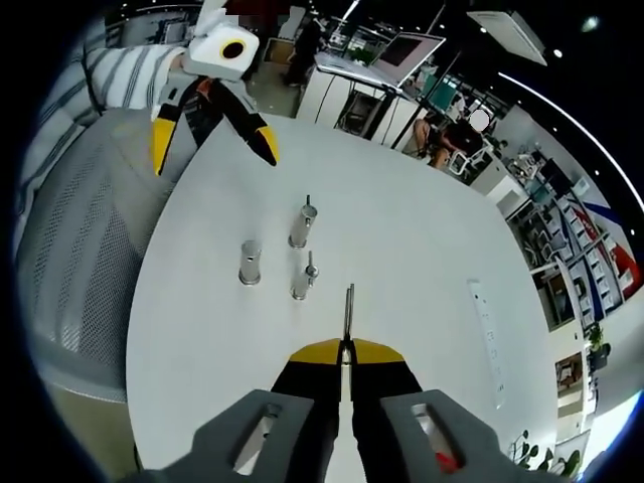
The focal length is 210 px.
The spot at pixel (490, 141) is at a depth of 3.07 m.
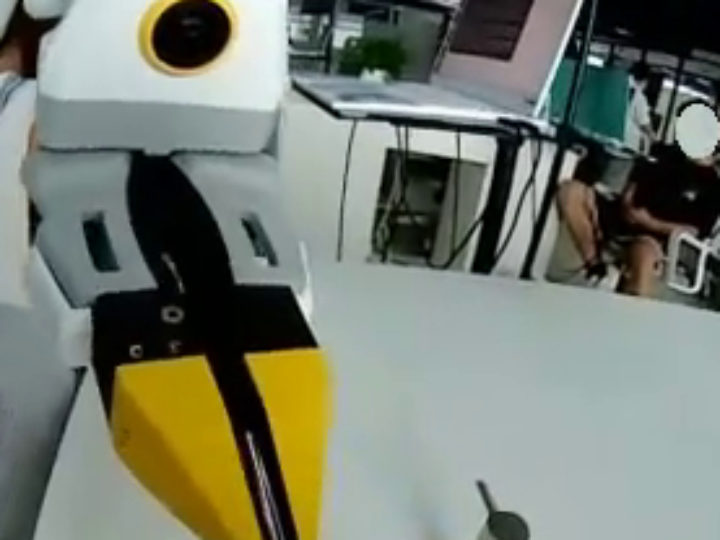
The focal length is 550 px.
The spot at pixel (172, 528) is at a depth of 0.24 m.
